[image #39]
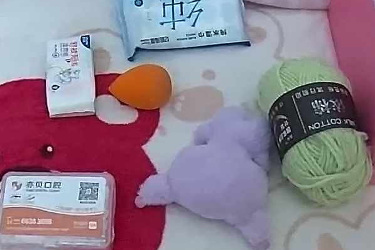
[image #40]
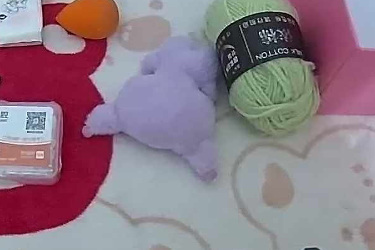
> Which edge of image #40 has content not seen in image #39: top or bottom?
bottom
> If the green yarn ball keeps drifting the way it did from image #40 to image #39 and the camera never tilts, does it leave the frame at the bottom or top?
bottom
